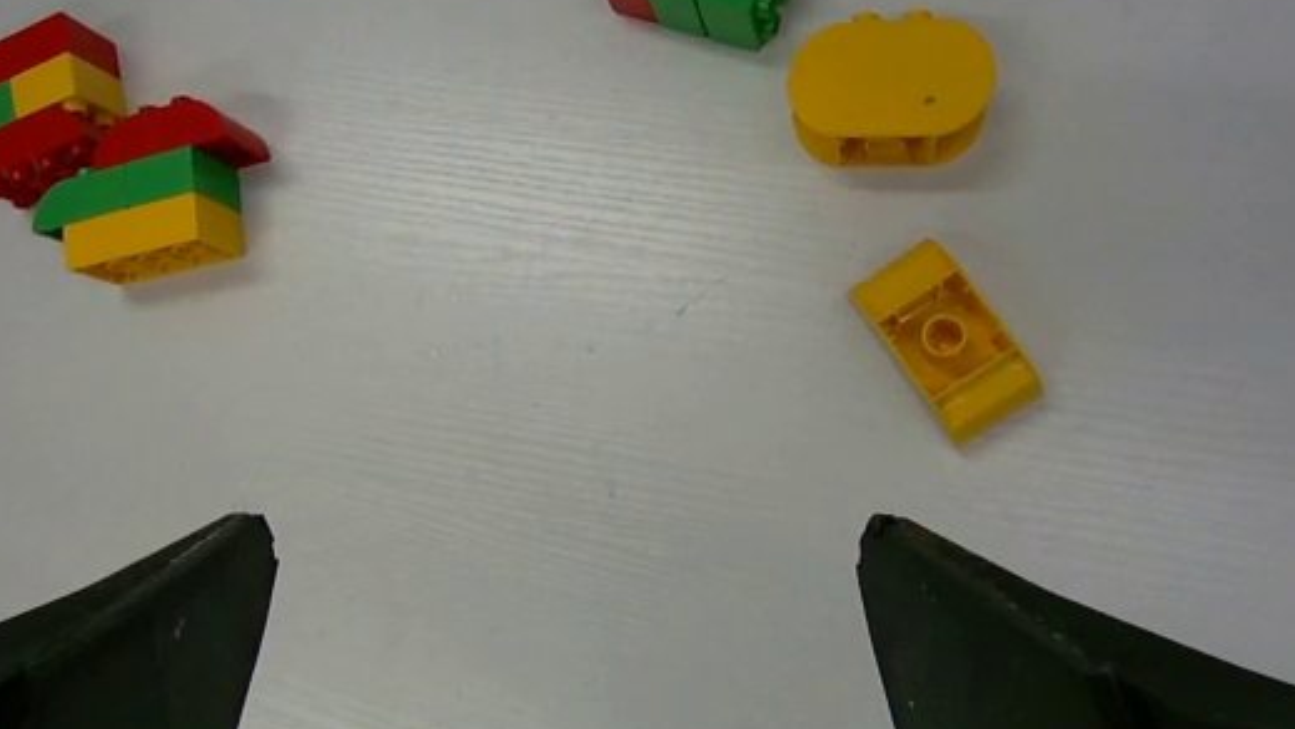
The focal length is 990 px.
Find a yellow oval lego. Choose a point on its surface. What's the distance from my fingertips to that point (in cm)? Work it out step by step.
Where the fingertips would meet: at (560, 536), depth ≈ 14.9 cm
Yellow oval lego: at (887, 91), depth ≈ 30.7 cm
Forward = object depth - fingertip depth = 30.7 - 14.9 = 15.8 cm
Right of the fingertips ≈ 10.2 cm
Down from the fingertips ≈ -11.7 cm
Straight-line distance = √(forward² + right² + down²) = √(15.8² + 10.2² + (-11.7)²) = 22.1 cm
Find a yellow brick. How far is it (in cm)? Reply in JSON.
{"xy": [66, 78], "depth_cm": 40.3}
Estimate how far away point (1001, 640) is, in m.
0.099
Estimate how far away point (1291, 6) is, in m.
0.304
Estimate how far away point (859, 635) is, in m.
0.323
